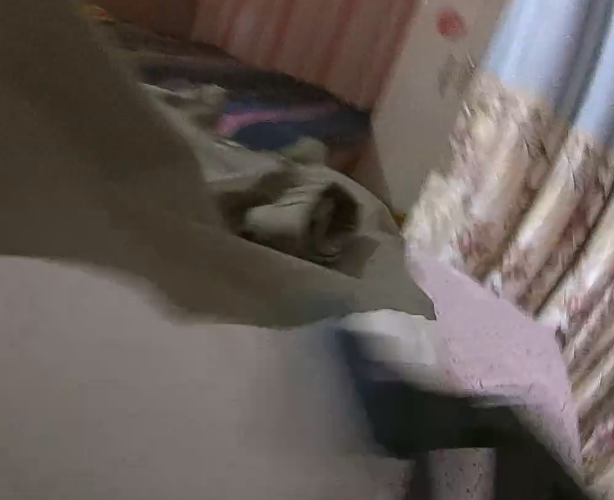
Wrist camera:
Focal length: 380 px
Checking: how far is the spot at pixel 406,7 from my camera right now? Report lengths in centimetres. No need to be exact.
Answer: 253
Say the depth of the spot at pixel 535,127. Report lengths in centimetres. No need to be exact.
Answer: 37
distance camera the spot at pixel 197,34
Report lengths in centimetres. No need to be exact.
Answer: 324
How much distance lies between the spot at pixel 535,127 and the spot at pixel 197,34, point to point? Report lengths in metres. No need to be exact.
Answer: 3.75
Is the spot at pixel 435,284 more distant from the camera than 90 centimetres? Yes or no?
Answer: No.
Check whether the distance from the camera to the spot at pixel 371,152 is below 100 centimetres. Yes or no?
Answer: No.
